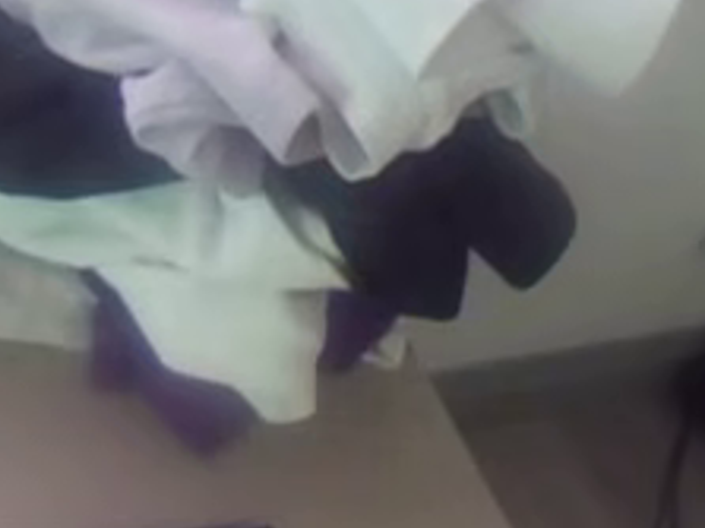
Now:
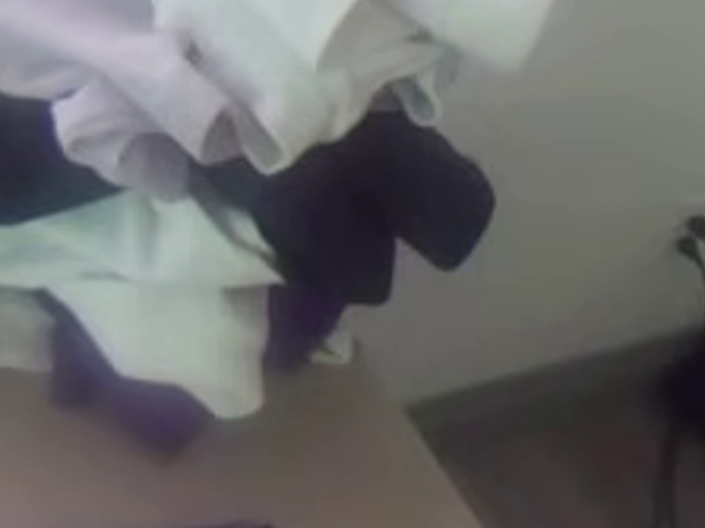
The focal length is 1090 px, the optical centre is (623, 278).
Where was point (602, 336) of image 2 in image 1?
[623, 325]
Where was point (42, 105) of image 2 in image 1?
[111, 80]
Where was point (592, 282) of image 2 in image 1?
[620, 271]
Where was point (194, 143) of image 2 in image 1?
[277, 143]
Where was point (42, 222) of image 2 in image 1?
[98, 200]
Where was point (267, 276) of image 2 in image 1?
[333, 281]
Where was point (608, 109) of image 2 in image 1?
[657, 101]
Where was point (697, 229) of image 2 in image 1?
out of view
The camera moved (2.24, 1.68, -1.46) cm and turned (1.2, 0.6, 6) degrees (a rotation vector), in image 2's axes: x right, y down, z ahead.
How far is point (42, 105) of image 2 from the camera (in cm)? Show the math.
In image 1: (111, 80)
Lens distortion: too large to triangulate
Depth ≈ 28.1 cm
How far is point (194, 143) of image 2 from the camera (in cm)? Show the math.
In image 1: (277, 143)
Lens distortion: too large to triangulate
Depth ≈ 26.4 cm
